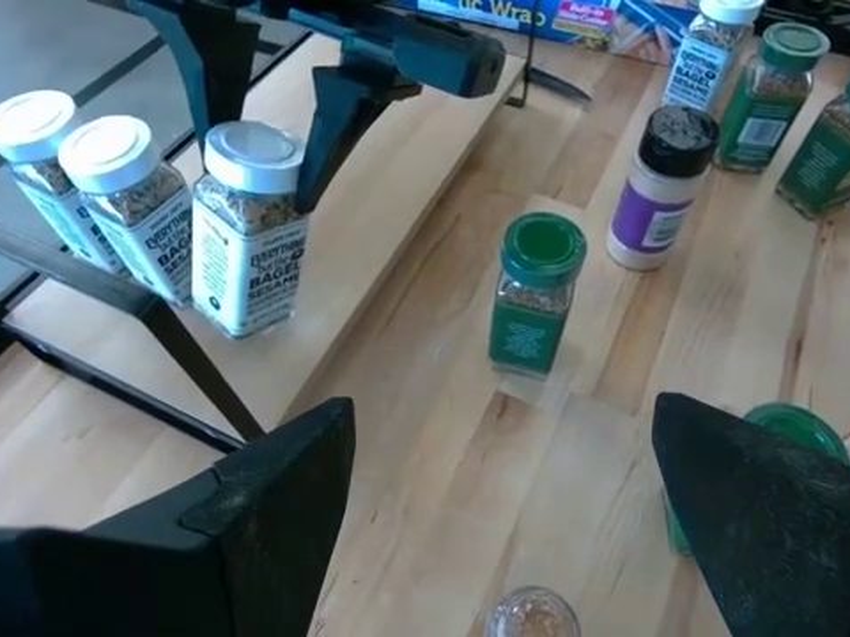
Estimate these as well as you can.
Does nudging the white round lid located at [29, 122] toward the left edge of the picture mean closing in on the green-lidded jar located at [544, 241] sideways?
no
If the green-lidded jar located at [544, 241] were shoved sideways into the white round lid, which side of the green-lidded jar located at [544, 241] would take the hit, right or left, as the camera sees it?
left
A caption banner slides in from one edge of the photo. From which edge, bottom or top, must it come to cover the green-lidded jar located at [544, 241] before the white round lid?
bottom
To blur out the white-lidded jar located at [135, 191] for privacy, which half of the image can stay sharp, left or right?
right
